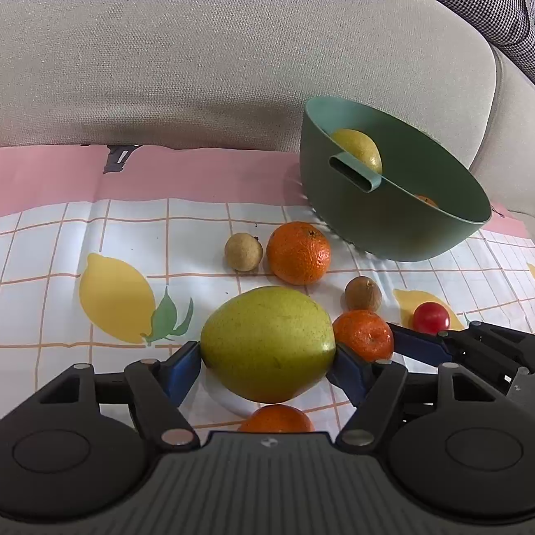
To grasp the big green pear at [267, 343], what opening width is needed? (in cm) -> Best guess: 6 cm.
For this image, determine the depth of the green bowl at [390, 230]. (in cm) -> Maybe 20 cm.
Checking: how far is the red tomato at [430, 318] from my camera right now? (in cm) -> The depth is 21 cm.
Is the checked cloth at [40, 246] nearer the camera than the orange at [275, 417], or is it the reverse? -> Pretty sure it's the orange.
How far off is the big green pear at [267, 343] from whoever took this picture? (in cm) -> Close to 12 cm.
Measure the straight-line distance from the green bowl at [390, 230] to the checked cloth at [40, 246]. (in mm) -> Roughly 252 mm in a straight line.
